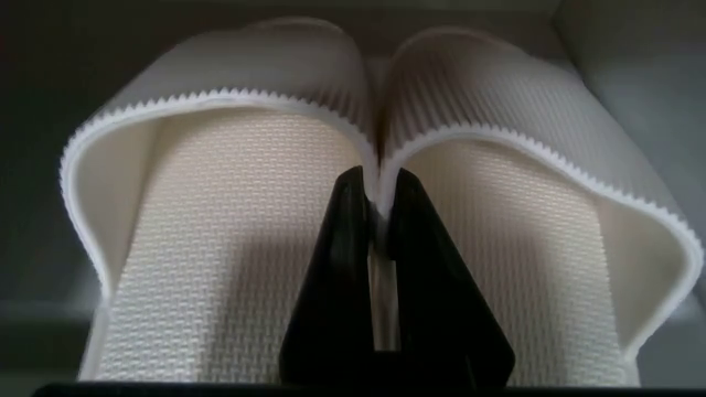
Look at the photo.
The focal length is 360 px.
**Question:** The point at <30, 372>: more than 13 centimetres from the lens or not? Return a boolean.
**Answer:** True

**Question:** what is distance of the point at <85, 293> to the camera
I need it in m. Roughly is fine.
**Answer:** About 0.19 metres.

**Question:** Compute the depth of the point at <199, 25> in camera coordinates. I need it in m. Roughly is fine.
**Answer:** Somewhere near 0.26 metres.

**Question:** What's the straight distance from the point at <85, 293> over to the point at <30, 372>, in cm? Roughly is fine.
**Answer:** About 4 centimetres.

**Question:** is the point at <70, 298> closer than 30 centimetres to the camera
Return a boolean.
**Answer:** True

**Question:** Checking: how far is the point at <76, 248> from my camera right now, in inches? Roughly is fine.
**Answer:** Roughly 8 inches.

